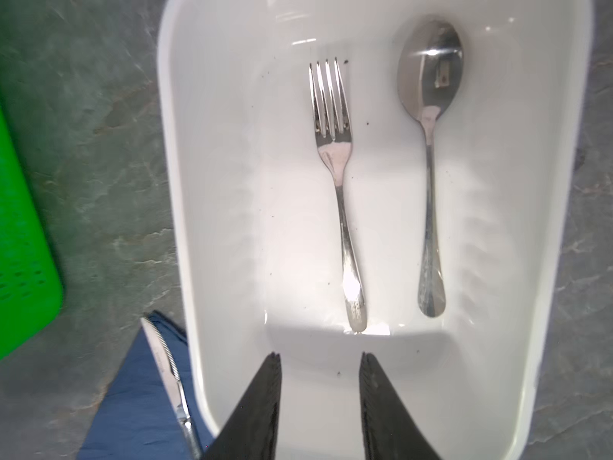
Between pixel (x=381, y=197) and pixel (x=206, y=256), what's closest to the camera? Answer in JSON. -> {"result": "pixel (x=206, y=256)"}
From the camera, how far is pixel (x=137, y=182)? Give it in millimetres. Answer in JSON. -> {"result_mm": 202}
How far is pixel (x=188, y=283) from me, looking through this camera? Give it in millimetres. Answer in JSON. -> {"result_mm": 130}
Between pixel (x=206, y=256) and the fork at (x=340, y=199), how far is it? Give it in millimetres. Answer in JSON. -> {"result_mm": 88}
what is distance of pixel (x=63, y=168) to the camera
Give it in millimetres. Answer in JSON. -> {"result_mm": 212}
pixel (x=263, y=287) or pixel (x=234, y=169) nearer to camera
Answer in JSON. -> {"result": "pixel (x=234, y=169)"}
